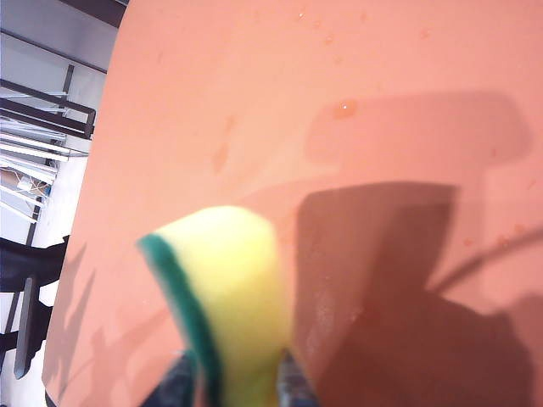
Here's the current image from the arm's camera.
Has the spot at pixel (x=285, y=80) got more than 400 mm of space between it and the camera? Write 1 for yes and 0 for no. -> 0
Has the spot at pixel (x=405, y=221) got more than 70 mm of space between it and the camera? Write 1 for yes and 0 for no. -> 1
Has the spot at pixel (x=421, y=75) got more than 100 mm of space between it and the camera? Write 1 for yes and 0 for no. -> 1
Has the spot at pixel (x=381, y=158) got more than 400 mm of space between it and the camera? Write 1 for yes and 0 for no. -> 0
Has the spot at pixel (x=142, y=193) got more than 100 mm of space between it and the camera? Write 1 for yes and 0 for no. -> 1
Has the spot at pixel (x=438, y=288) got more than 200 mm of space between it and the camera? Write 1 for yes and 0 for no. -> 0
